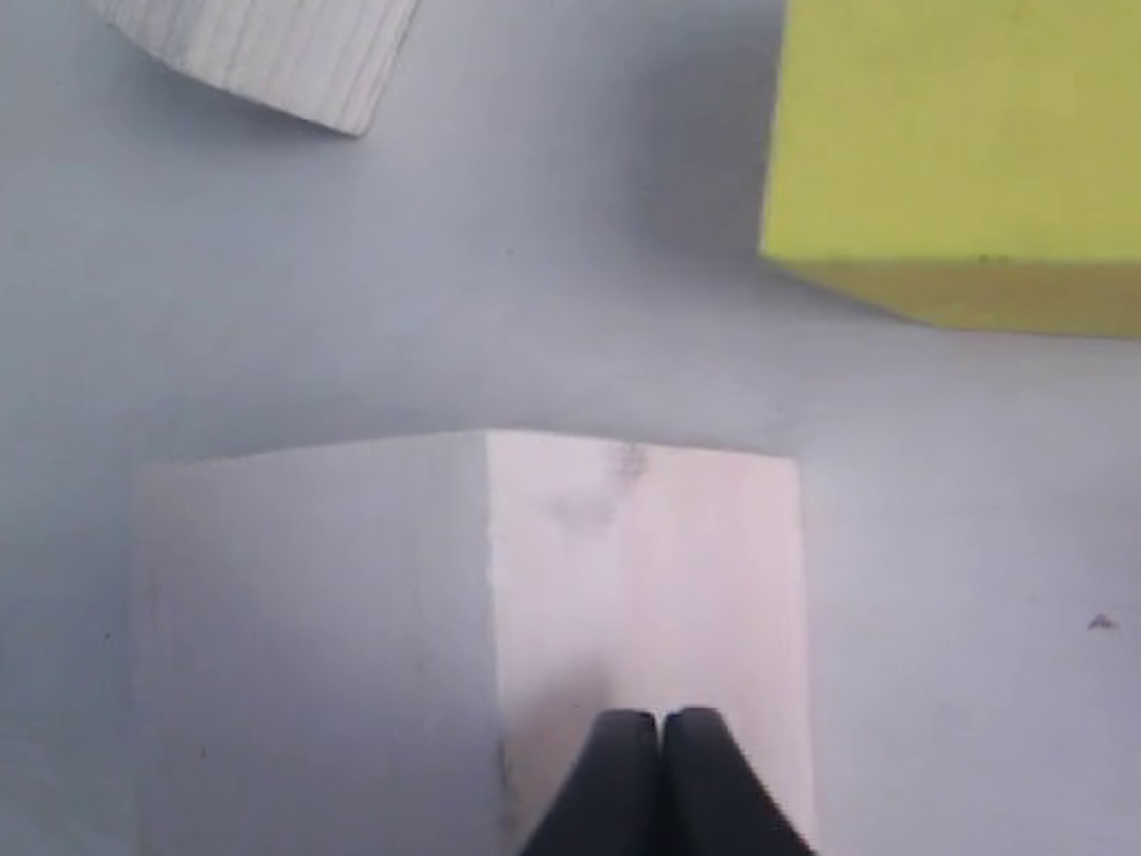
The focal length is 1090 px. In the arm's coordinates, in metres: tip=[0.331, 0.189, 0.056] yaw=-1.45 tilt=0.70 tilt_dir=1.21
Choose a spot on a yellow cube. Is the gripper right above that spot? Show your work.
Yellow cube: pixel (1084, 166)
Spot straight below the gripper: (914, 680)
Offset right in the image ≈ 0.038 m
Offset up in the image ≈ 0.066 m
Image right, in the arm's axes = (cos(yaw), sin(yaw)) = (cos(-1.45), sin(-1.45)) = (0.121, -0.993)
Image up, in the arm's axes = (-sin(yaw), cos(yaw)) = (0.993, 0.121)
Move = offset right · image right + offset up · image up = 0.038 · (0.121, -0.993) + 0.066 · (0.993, 0.121) = (0.070, -0.030) m
Goal = tip + move = (0.331, 0.189) + (0.070, -0.030) = (0.401, 0.159) m
Length of the move = √(0.070² + (-0.030)²) = 0.076 m
Lined up (within 0.02 m)? 0.076 ≥ 0.02, so no
